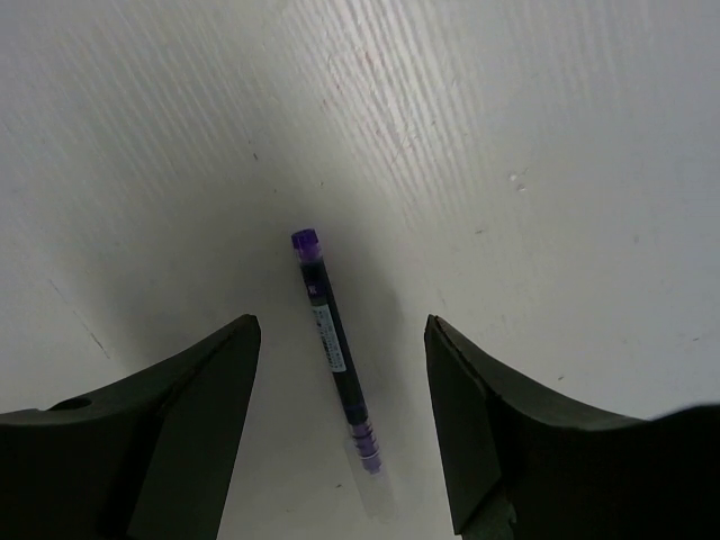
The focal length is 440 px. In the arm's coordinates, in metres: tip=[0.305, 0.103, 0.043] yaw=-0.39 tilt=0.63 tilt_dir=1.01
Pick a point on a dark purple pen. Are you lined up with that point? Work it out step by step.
Dark purple pen: at (306, 242)
Spot straight below the gripper: (336, 302)
Gap right in the image ≈ -0.012 m
Gap up in the image ≈ 0.023 m
Image right, in the arm's axes = (cos(yaw), sin(yaw)) = (cos(-0.39), sin(-0.39)) = (0.925, -0.380)
Image up, in the arm's axes = (-sin(yaw), cos(yaw)) = (0.380, 0.925)
Move = gap right · image right + gap up · image up = -0.012 · (0.925, -0.380) + 0.023 · (0.380, 0.925) = (-0.002, 0.026) m
Goal = tip + move = (0.305, 0.103) + (-0.002, 0.026) = (0.303, 0.129) m
Length of the move = √((-0.002)² + 0.026²) = 0.026 m
Lined up (within 0.02 m)? 0.026 ≥ 0.02, so no
